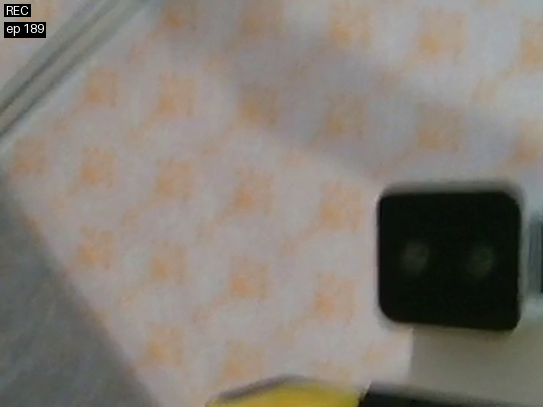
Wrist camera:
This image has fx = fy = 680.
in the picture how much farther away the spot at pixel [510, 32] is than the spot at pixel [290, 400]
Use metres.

The spot at pixel [510, 32] is more remote from the camera than the spot at pixel [290, 400] by 0.541 meters.

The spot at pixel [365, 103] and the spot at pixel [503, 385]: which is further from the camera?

Between the spot at pixel [503, 385] and the spot at pixel [365, 103], the one that lies farther from the camera is the spot at pixel [365, 103].

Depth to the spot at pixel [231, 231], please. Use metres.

From the viewpoint of this photo, the spot at pixel [231, 231] is 0.755 meters away.

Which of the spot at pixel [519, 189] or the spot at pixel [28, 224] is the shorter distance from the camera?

Between the spot at pixel [519, 189] and the spot at pixel [28, 224], the one that comes first in depth is the spot at pixel [519, 189].

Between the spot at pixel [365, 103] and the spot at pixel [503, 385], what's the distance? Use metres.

The 3D distance between the spot at pixel [365, 103] and the spot at pixel [503, 385] comes to 0.569 meters.

